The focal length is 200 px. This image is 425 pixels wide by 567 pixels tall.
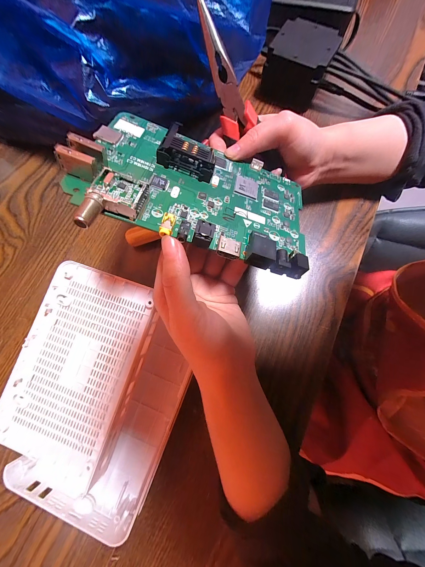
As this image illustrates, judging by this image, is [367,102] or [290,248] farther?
[367,102]

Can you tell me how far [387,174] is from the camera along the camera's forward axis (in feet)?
0.74

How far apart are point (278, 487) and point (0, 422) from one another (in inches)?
9.60

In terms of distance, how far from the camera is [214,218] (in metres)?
0.14

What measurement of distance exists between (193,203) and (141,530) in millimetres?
280

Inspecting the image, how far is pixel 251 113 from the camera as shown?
0.17 m

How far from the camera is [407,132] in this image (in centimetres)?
20.5

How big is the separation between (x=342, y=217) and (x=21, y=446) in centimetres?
40.8

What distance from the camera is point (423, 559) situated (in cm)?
32.3

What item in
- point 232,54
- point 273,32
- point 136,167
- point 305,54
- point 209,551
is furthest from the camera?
point 273,32

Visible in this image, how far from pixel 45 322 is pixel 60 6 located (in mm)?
278

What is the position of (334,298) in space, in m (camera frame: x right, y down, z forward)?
(0.136, 0.016, 0.228)

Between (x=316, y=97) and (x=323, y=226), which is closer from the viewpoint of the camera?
(x=323, y=226)

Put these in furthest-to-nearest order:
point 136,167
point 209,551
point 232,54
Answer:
point 232,54 → point 209,551 → point 136,167

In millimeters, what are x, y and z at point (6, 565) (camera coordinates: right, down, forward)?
(-176, 241, 175)

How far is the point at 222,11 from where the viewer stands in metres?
0.18

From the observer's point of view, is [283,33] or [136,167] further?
[283,33]

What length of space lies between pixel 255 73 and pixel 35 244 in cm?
39.5

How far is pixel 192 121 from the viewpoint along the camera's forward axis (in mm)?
269

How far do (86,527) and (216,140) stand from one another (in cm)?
34.2

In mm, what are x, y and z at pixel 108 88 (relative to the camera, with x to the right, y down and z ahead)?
(-102, -192, 202)

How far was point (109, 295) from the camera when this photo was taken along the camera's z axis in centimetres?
20.5

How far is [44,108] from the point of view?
0.22m
